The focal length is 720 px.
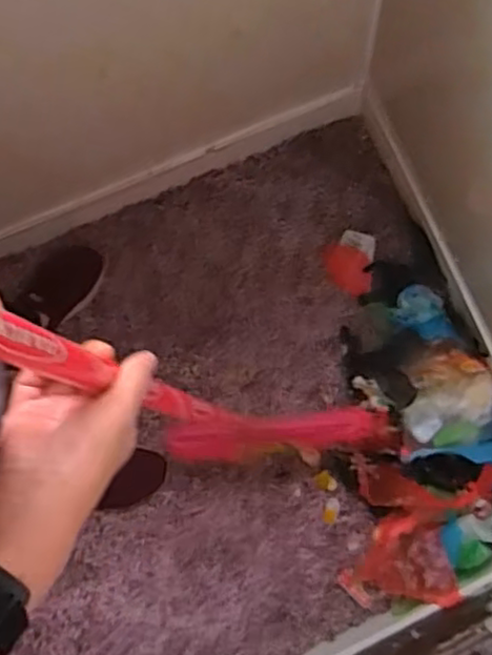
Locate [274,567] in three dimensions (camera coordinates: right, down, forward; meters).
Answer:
(0.048, 0.381, 1.192)

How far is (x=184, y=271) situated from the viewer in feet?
4.217

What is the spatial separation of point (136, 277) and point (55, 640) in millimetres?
584

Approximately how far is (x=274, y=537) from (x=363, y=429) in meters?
0.255

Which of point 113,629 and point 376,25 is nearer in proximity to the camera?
point 376,25

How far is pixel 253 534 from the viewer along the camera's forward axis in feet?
3.942

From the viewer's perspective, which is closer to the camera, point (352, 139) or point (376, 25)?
point (376, 25)

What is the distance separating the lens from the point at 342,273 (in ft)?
4.011

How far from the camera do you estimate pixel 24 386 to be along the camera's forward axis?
0.479 meters

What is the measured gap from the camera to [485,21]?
29.80 inches

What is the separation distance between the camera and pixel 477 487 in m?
1.091

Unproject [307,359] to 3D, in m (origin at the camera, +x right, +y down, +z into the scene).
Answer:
(0.105, 0.052, 1.229)

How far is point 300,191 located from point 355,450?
45.3 cm

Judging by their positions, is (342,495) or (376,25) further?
(342,495)

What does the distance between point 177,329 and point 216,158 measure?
0.994 feet

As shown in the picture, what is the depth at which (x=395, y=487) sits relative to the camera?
1.130 m

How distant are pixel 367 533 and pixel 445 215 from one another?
0.536 metres

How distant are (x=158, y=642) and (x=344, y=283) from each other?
642 mm

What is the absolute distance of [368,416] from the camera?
1.089 metres

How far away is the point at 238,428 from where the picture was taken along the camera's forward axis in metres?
1.051

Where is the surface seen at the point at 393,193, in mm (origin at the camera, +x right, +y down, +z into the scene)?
(259, -234, 1242)
